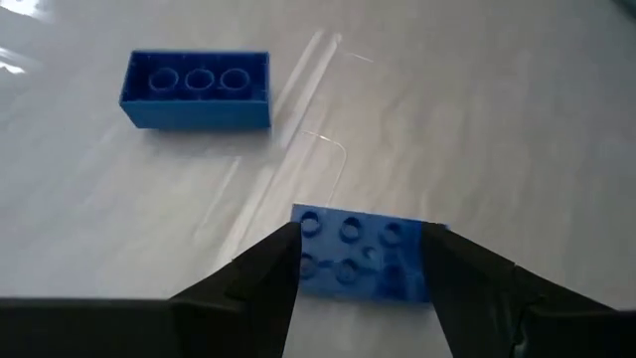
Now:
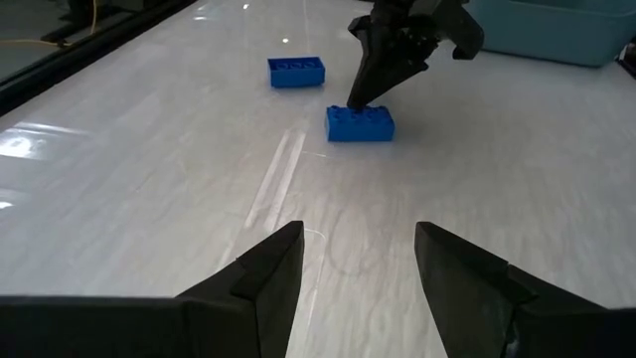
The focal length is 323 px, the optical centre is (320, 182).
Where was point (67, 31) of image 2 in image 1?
out of view
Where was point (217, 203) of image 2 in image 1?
out of view
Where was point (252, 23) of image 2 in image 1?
out of view
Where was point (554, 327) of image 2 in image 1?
on the gripper
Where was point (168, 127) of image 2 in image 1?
out of view
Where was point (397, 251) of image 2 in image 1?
out of view
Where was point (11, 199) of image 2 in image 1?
out of view
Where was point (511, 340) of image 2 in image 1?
on the gripper
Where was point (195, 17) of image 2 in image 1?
out of view
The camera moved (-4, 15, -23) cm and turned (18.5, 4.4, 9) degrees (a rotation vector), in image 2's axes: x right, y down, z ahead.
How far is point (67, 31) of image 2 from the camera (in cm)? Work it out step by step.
In image 1: out of view, so can't triangulate
Depth by eye ≈ 214.1 cm
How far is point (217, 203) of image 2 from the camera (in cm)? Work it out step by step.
In image 1: out of view, so can't triangulate
Depth by eye ≈ 25.4 cm
